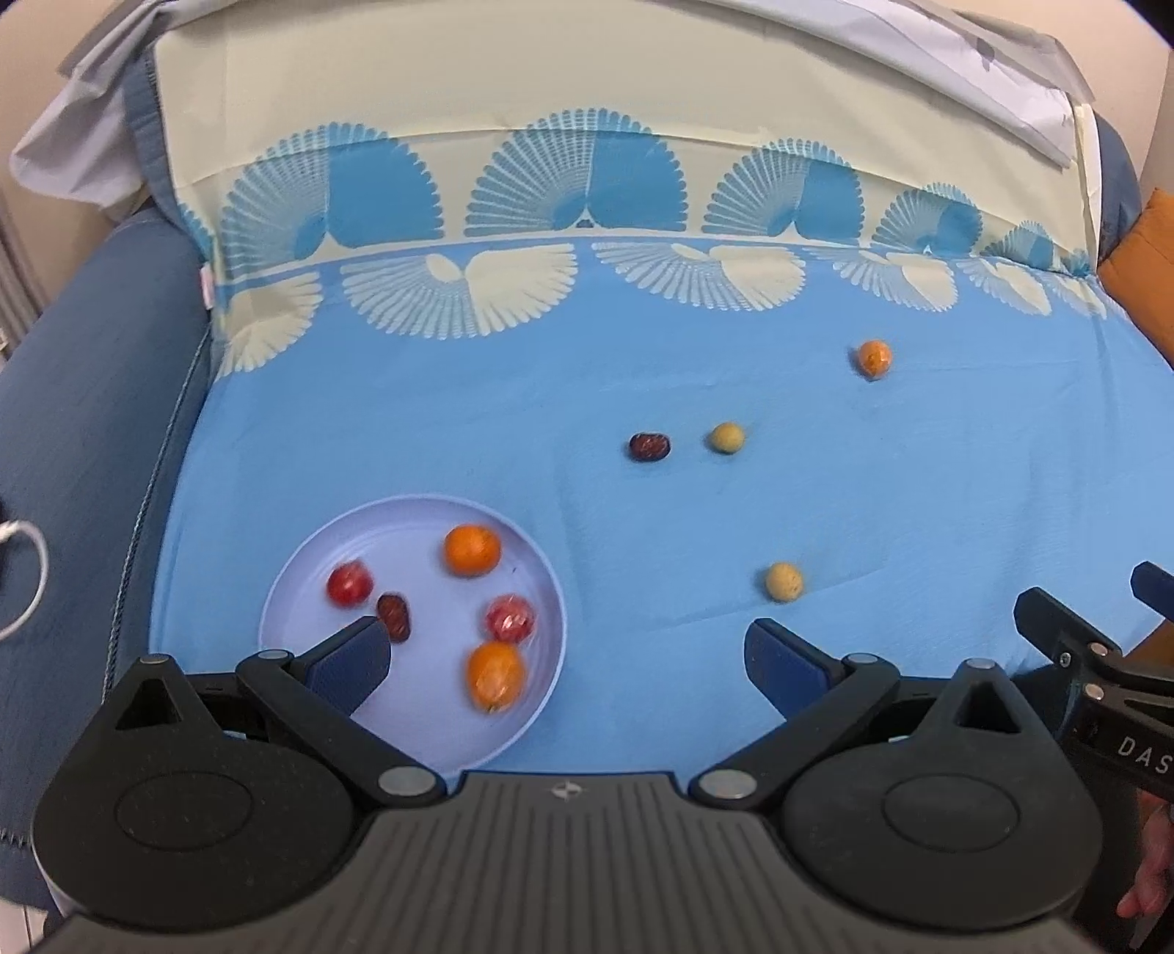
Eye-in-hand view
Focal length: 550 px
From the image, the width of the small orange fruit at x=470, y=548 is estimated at 37 millimeters.
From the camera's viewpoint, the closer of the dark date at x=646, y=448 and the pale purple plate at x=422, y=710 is the pale purple plate.
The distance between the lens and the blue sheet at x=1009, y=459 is 441 millimeters.
